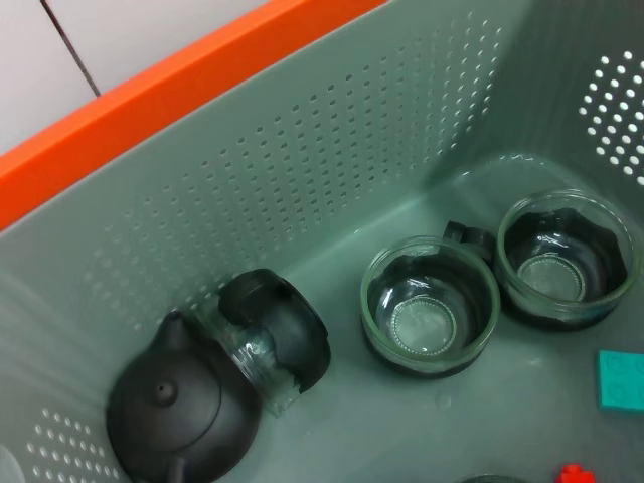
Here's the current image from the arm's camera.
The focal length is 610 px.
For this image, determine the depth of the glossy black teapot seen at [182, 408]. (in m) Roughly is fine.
It's roughly 0.31 metres from the lens.
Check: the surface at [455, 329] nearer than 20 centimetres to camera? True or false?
false
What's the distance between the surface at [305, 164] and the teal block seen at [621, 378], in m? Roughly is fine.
Just about 0.21 metres.
